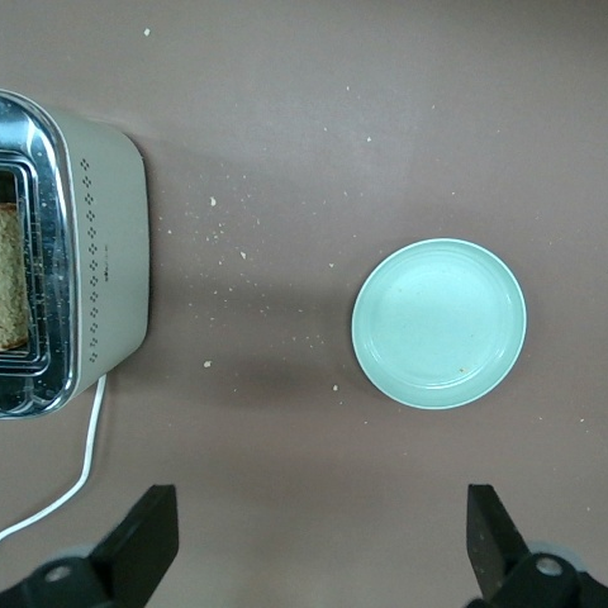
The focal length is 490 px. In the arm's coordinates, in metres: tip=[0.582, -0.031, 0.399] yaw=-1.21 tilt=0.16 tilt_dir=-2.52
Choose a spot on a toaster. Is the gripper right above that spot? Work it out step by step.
Toaster: at (70, 171)
Spot straight below the gripper: (330, 280)
Gap right in the picture ≈ -0.187 m
Gap up in the picture ≈ 0.117 m
Picture right, in the arm's axes = (cos(yaw), sin(yaw)) = (cos(-1.21), sin(-1.21)) = (0.353, -0.936)
Picture up, in the arm's axes = (-sin(yaw), cos(yaw)) = (0.936, 0.353)
Move = gap right × picture right + gap up × picture up = -0.187 × (0.353, -0.936) + 0.117 × (0.936, 0.353) = (0.044, 0.216) m
Goal = tip + move = (0.582, -0.031) + (0.044, 0.216) = (0.626, 0.185) m
Length of the move = √(0.044² + 0.216²) = 0.220 m
Lined up (within 0.02 m)? 0.220 ≥ 0.02, so no
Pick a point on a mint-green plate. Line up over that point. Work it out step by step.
Mint-green plate: at (440, 310)
Spot straight below the gripper: (330, 280)
Gap right in the picture ≈ 0.124 m
Gap up in the picture ≈ -0.038 m
Picture right, in the arm's axes = (cos(yaw), sin(yaw)) = (cos(-1.21), sin(-1.21)) = (0.353, -0.936)
Picture up, in the arm's axes = (-sin(yaw), cos(yaw)) = (0.936, 0.353)
Move = gap right × picture right + gap up × picture up = 0.124 × (0.353, -0.936) + (-0.038) × (0.936, 0.353) = (0.008, -0.129) m
Goal = tip + move = (0.582, -0.031) + (0.008, -0.129) = (0.590, -0.160) m
Length of the move = √(0.008² + (-0.129)²) = 0.129 m
Lined up already (within 0.02 m)? 0.129 ≥ 0.02, so no
